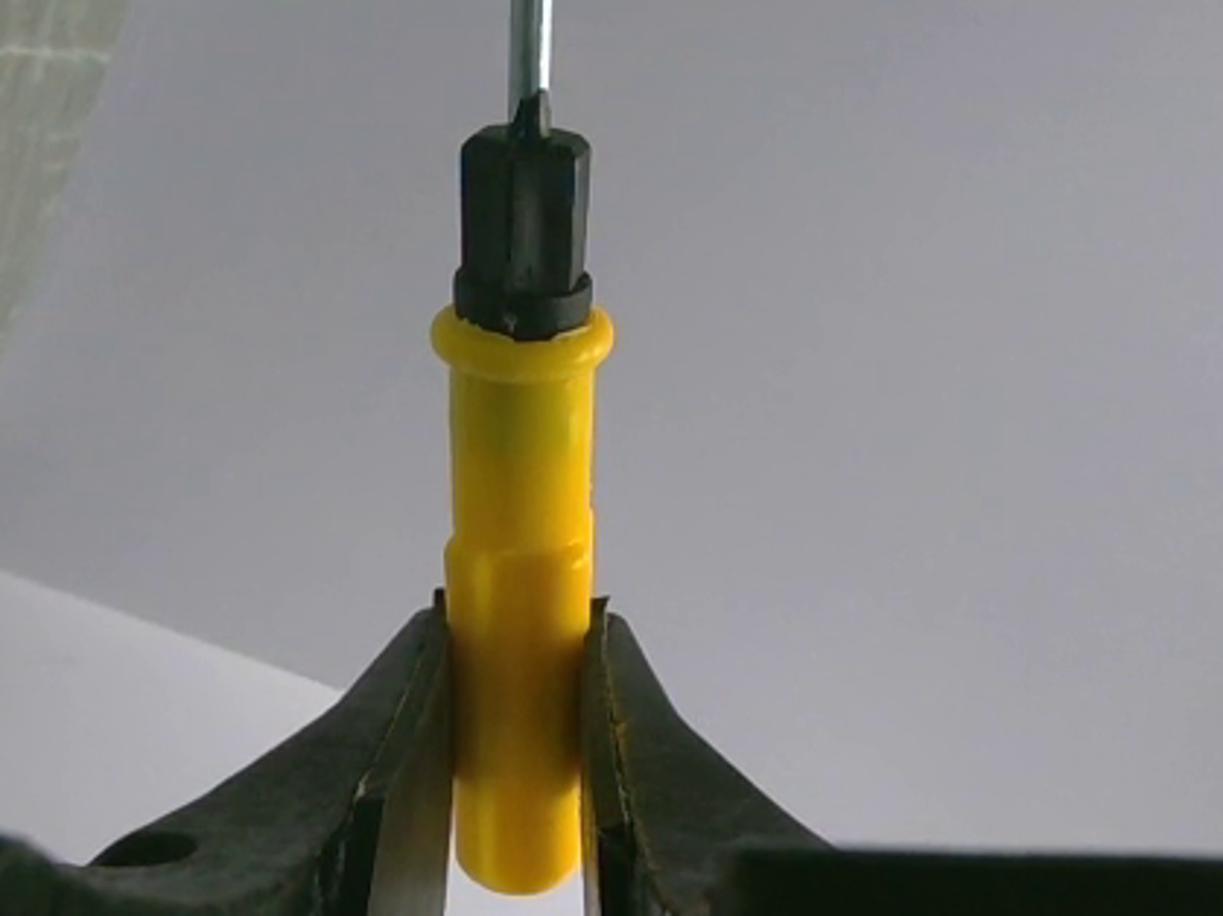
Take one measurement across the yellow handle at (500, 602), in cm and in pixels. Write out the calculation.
Actual size ≈ 1.6 cm
Endpoints: (448, 602), (591, 602)
Size in the image = 591 - 448 = 143 px
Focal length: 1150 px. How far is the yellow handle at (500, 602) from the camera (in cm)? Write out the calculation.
Depth = focal length × actual size / size in the image = 1150 × 1.6 / 143 = 12.9 cm
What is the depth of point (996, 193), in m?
0.665
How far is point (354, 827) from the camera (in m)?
0.080
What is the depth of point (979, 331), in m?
0.708
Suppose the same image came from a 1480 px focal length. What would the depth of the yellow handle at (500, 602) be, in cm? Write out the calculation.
Depth = focal length × actual size / size in the image = 1480 × 1.6 / 143 = 16.6 cm
